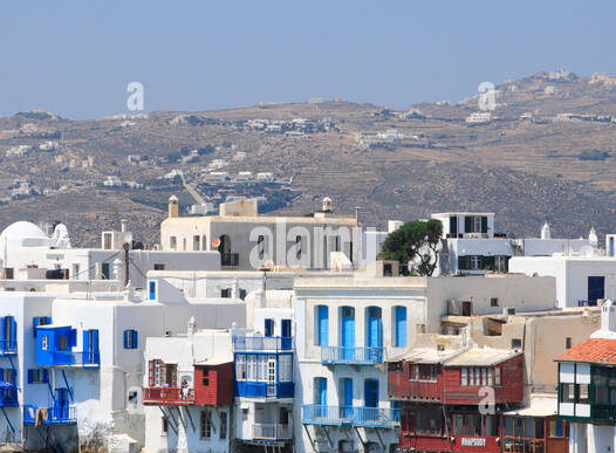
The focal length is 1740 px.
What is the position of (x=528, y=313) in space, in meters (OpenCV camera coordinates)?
(7.69, 3.02, 60.37)

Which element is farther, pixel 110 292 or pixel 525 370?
pixel 110 292

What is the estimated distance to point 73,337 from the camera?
6278cm

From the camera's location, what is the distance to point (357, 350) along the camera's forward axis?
2272 inches

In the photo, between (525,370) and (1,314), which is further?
(1,314)

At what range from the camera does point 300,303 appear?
59.2 meters

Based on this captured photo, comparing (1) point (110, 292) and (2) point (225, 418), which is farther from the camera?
(1) point (110, 292)

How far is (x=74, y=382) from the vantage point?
2475 inches

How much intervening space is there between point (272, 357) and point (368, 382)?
3.37 meters

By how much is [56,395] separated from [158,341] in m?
5.24

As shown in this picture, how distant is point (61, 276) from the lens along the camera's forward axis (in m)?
77.1

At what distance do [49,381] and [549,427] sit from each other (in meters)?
20.0

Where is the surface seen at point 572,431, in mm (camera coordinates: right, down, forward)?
(7875, 6109, 51507)

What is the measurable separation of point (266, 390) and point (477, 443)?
801 centimetres

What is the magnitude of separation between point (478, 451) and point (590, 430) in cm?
426

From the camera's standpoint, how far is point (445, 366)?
54439mm

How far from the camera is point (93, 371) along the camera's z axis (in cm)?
6232

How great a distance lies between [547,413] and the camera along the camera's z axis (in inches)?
2064

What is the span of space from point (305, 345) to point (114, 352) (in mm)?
7403

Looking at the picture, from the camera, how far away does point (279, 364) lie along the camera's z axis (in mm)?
58290

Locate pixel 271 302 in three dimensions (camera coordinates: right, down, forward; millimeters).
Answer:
(-1304, 2694, 61320)
